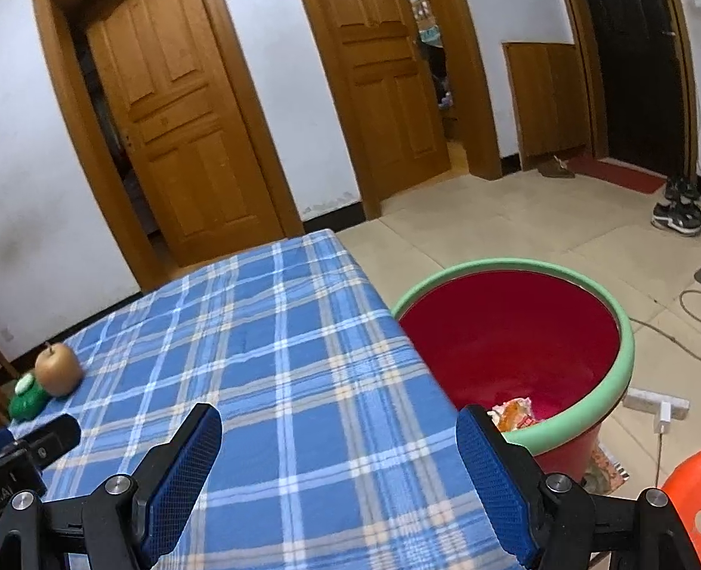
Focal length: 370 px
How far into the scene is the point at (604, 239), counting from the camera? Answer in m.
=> 1.32
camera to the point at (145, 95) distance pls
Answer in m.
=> 1.73
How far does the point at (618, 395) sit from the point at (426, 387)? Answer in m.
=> 0.14
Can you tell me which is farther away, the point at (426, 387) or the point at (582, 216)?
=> point at (582, 216)
